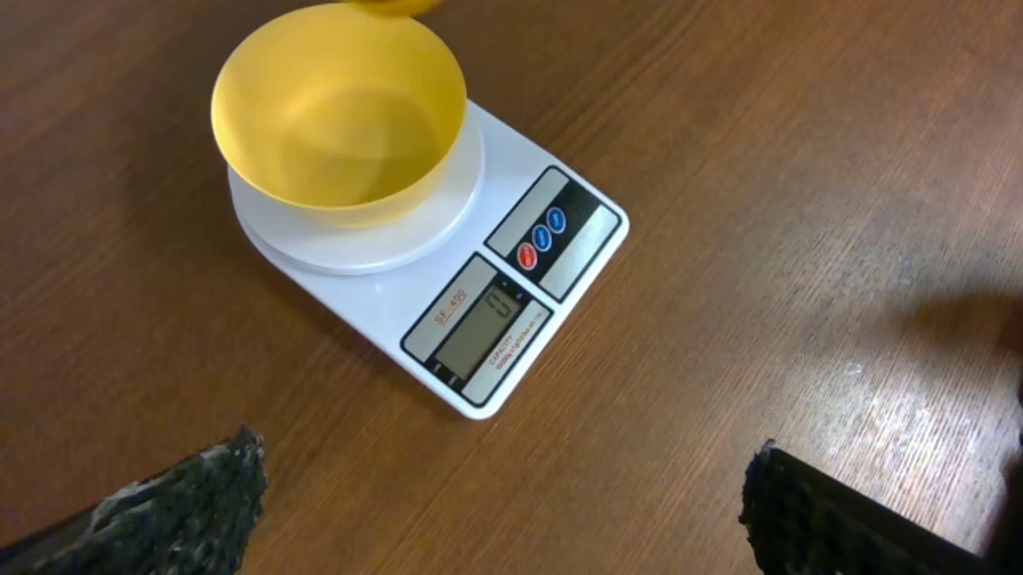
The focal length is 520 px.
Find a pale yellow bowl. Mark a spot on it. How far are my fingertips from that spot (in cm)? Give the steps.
Where the fingertips would meet: pixel (506, 472), depth ≈ 9.5 cm
Pale yellow bowl: pixel (339, 90), depth ≈ 29.8 cm
Ahead = object depth − fingertip depth = 29.8 − 9.5 = 20.3 cm
Right of the fingertips ≈ -9.8 cm
Down from the fingertips ≈ -14.8 cm
Total distance = √(ahead² + right² + down²) = √(20.3² + (-9.8)² + (-14.8)²) = 27.0 cm
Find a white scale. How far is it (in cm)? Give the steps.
Position in the image: (459, 281)
Opposite edges: (342, 318), (495, 119)
Size in pixels = √((495 − 342)² + (318 − 119)²) = 251 px
Physical size ≈ 15.2 cm
Distance from the camera = focal length × physical size ÷ size in pixels = 520 × 15.2 ÷ 251 = 31.5 cm
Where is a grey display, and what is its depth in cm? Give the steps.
Position in the image: (488, 320)
Opposite edges: (449, 369), (505, 296)
Size in pixels = √((505 − 449)² + (369 − 296)²) = 92 px
Physical size ≈ 5.1 cm
Distance from the camera = focal length × physical size ÷ size in pixels = 520 × 5.1 ÷ 92 = 28.8 cm
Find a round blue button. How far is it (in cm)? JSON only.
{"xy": [555, 216], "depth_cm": 30.6}
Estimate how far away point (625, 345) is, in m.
0.30
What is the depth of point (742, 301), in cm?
31.8
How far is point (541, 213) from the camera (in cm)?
30.6
